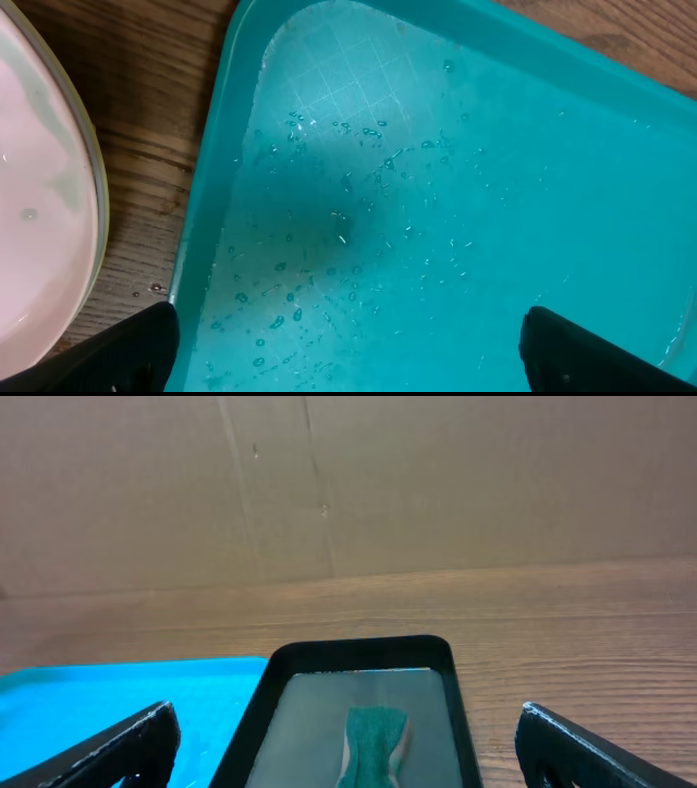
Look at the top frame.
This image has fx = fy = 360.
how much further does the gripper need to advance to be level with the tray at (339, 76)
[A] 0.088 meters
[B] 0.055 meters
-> [A] 0.088 meters
